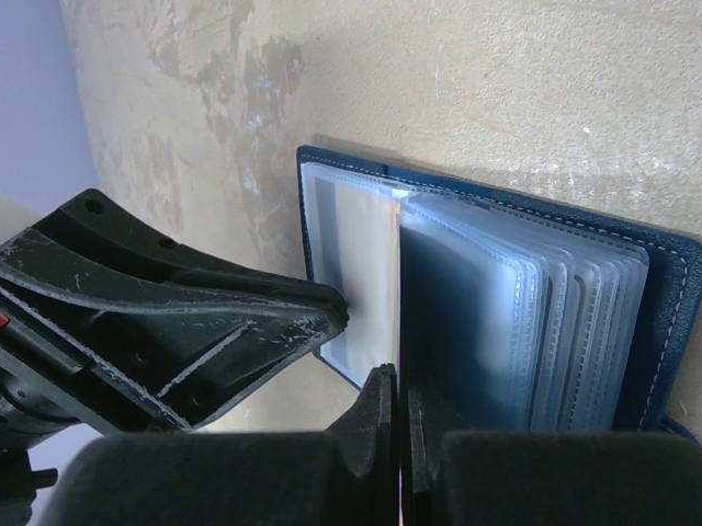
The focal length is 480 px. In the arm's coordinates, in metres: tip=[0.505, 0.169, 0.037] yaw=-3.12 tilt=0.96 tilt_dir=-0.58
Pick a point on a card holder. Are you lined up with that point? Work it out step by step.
Card holder: at (657, 331)
Going straight down, the gripper lands at: (461, 360)
Gap right in the picture ~ 0.063 m
Gap up in the picture ~ 0.032 m
Picture right, in the arm's axes = (cos(yaw), sin(yaw)) = (cos(-3.12), sin(-3.12)) = (-1.000, -0.022)
Picture up, in the arm's axes = (-sin(yaw), cos(yaw)) = (0.022, -1.000)
Move = gap right * picture right + gap up * picture up = 0.063 * (-1.000, -0.022) + 0.032 * (0.022, -1.000) = (-0.062, -0.033) m
New position = tip + move = (0.505, 0.169) + (-0.062, -0.033) = (0.443, 0.136) m
Length of the move = sqrt((-0.062)**2 + (-0.033)**2) = 0.070 m
Lined up (within 0.02 m)? 0.070 >= 0.02, so no
